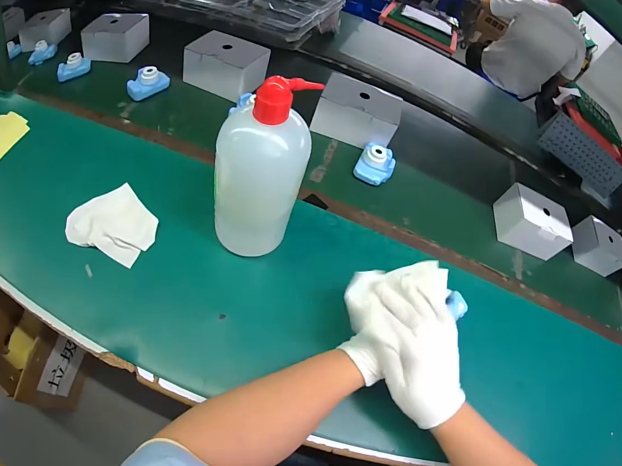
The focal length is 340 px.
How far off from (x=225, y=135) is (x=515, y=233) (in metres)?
0.522

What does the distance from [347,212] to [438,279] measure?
0.204m

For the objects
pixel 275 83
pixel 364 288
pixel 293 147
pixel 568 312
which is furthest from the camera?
pixel 568 312

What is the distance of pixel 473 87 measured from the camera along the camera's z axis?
91.9cm

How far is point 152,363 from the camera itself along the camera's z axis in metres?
0.343

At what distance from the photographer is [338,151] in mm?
596

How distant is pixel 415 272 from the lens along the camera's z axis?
1.153 ft

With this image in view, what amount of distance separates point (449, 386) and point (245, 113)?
1.153 feet

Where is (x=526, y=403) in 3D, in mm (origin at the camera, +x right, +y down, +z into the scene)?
(329, 266, 405)

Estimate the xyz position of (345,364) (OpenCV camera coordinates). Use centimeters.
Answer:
(3.3, 13.5, 33.2)

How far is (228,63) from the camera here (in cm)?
53.6

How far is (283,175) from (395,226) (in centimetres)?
25.1

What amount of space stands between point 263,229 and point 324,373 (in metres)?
0.174

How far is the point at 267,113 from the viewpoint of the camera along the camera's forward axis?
0.284m

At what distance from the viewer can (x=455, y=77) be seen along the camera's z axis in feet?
3.092

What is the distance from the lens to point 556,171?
2.474 ft

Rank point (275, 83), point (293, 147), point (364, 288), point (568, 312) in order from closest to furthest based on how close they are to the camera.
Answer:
1. point (275, 83)
2. point (293, 147)
3. point (364, 288)
4. point (568, 312)

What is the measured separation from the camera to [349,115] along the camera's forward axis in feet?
1.846

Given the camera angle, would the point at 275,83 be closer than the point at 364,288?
Yes

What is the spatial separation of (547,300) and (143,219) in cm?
68.6

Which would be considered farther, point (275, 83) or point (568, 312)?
point (568, 312)

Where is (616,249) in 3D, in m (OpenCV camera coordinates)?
(0.727, 0.022, 0.577)
